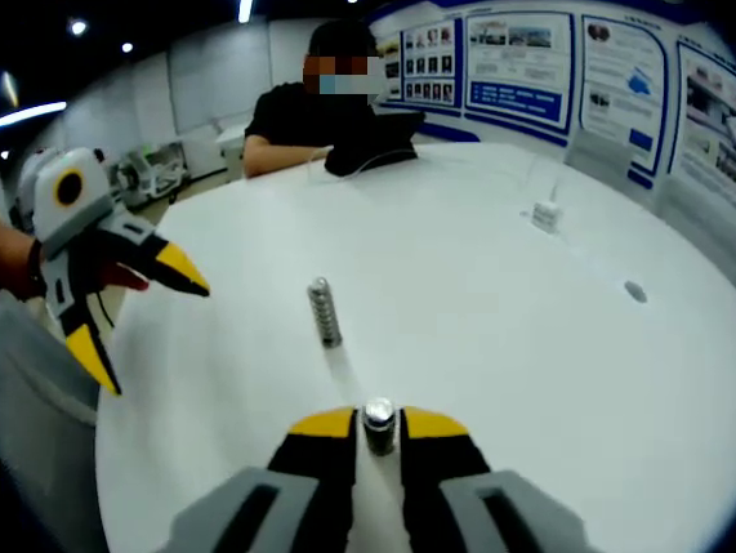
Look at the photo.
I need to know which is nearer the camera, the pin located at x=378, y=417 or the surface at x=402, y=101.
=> The pin located at x=378, y=417.
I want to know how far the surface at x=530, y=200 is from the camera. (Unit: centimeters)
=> 41.1 centimeters.
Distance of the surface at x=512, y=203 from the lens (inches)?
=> 15.7 inches.
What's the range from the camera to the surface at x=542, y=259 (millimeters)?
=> 272 millimeters.
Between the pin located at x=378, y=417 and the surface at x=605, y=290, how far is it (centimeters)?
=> 29.7 centimeters.
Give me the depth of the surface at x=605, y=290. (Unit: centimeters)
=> 22.3 centimeters.
